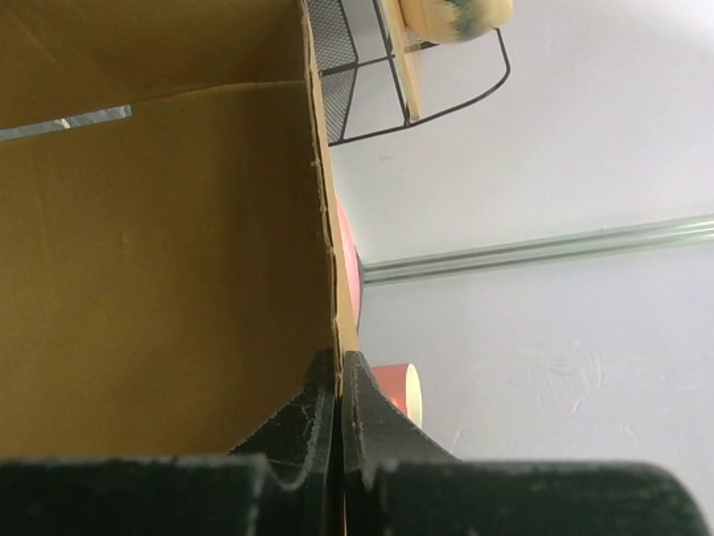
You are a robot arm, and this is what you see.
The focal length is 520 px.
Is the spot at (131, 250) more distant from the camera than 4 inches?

yes

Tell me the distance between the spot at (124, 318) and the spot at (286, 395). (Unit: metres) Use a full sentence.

The vector from the spot at (124, 318) to the spot at (286, 395) has a length of 0.060 metres.

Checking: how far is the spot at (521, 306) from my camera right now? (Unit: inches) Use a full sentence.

From where the picture was taken, the spot at (521, 306) is about 30.3 inches away.

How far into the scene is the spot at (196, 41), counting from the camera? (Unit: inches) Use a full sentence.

The spot at (196, 41) is at a depth of 5.9 inches.

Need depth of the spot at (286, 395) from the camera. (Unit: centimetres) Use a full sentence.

In this image, the depth of the spot at (286, 395) is roughly 16.5 centimetres.

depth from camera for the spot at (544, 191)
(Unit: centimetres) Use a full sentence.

Seen from the camera, the spot at (544, 191) lies at a depth of 75.3 centimetres.

